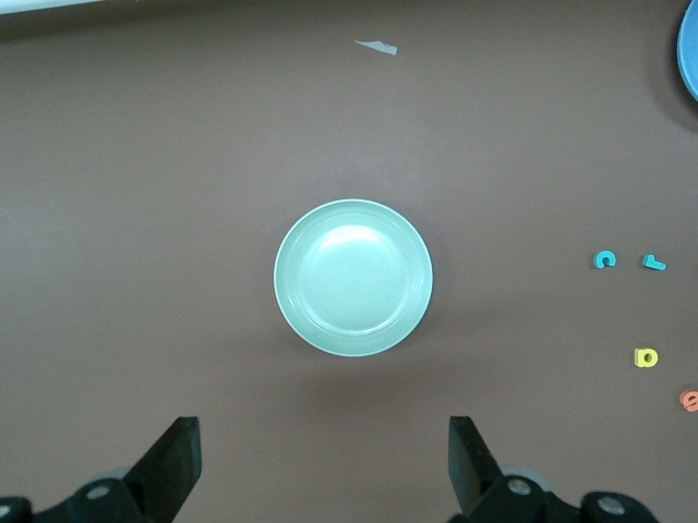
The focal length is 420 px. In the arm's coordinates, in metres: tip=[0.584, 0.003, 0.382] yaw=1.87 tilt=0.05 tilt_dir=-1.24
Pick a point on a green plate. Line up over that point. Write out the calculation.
Green plate: pixel (352, 269)
Where the gripper would land: (359, 287)
Gap right in the image: about -0.007 m
Gap up in the image: about 0.023 m
Image right, in the arm's axes = (cos(yaw), sin(yaw)) = (cos(1.87), sin(1.87)) = (-0.295, 0.956)
Image up, in the arm's axes = (-sin(yaw), cos(yaw)) = (-0.956, -0.295)
Move = gap right * image right + gap up * image up = -0.007 * (-0.295, 0.956) + 0.023 * (-0.956, -0.295) = (-0.020, -0.013) m
New position = tip + move = (0.584, 0.003) + (-0.020, -0.013) = (0.564, -0.010) m
Length of the move = sqrt((-0.020)^2 + (-0.013)^2) = 0.024 m
Lined up already (within 0.02 m)? 0.024 >= 0.02, so no
